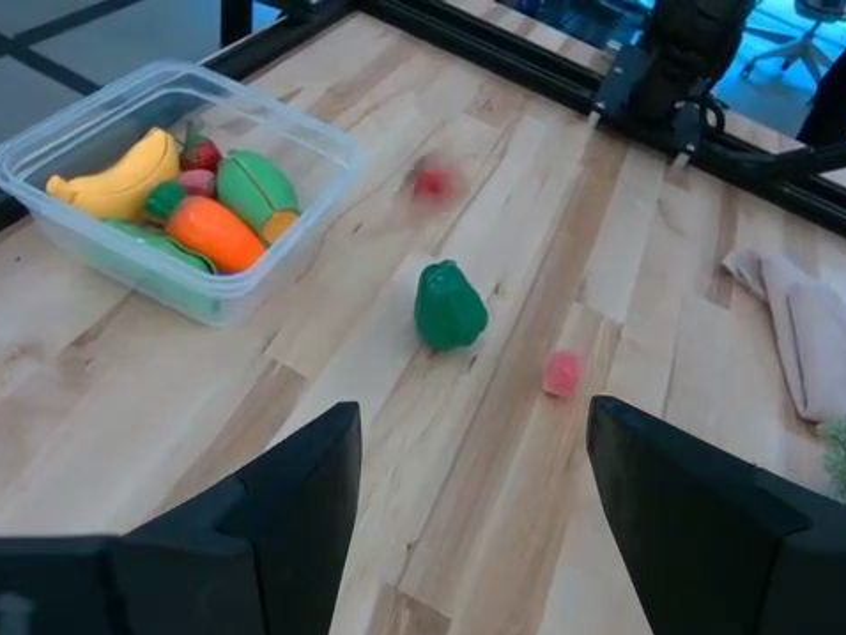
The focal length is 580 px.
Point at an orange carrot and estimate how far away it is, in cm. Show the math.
Pixel: (207, 229)
Edges: (203, 253), (232, 212)
Apparent span = sqrt((232 - 203)^2 + (253 - 212)^2) = 50 px
True span: about 3.3 cm
Distance = focal length * true span / apparent span = 580 * 3.3 / 50 = 38.3 cm
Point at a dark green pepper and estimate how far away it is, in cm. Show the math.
Pixel: (452, 315)
Edges: (426, 267), (465, 345)
Apparent span = sqrt((465 - 426)^2 + (345 - 267)^2) = 87 px
True span: about 5.7 cm
Distance = focal length * true span / apparent span = 580 * 5.7 / 87 = 38.0 cm
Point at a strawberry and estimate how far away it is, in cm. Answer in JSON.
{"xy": [199, 158], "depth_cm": 41.7}
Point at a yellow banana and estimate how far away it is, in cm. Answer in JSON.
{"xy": [108, 193], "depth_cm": 36.4}
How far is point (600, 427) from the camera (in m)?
0.099
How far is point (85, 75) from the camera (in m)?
1.821
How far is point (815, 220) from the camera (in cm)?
63.6
